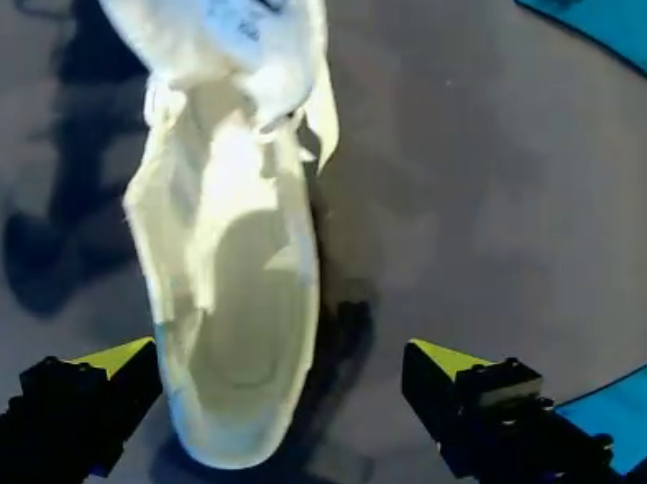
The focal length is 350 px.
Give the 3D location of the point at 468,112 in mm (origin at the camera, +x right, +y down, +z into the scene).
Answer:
(118, -100, 243)

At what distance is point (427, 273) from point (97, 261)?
241mm

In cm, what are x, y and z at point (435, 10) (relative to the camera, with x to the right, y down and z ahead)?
(10.3, -19.4, 23.7)

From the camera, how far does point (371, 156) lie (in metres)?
0.235

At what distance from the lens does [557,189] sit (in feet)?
0.848

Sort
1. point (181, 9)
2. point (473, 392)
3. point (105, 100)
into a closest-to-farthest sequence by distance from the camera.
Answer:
point (473, 392), point (181, 9), point (105, 100)

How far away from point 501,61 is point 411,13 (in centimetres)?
9.1

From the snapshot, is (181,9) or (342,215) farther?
(342,215)

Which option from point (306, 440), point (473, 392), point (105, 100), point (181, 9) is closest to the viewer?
point (473, 392)

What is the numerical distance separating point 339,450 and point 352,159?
0.738 feet

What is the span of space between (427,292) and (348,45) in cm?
19.2

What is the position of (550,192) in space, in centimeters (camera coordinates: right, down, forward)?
(20.4, -3.9, 25.7)

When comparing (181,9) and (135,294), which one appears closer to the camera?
(181,9)

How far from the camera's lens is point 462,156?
0.800 ft

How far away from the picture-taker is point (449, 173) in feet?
0.796

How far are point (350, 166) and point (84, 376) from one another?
8.04 inches

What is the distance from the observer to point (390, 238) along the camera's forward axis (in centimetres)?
23.9

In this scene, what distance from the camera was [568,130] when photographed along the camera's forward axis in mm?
259

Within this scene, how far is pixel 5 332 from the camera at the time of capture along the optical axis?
0.201 metres

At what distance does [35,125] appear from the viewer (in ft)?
0.649

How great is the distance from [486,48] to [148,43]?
274 millimetres

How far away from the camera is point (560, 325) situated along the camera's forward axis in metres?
0.266

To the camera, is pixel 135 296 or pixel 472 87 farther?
pixel 472 87
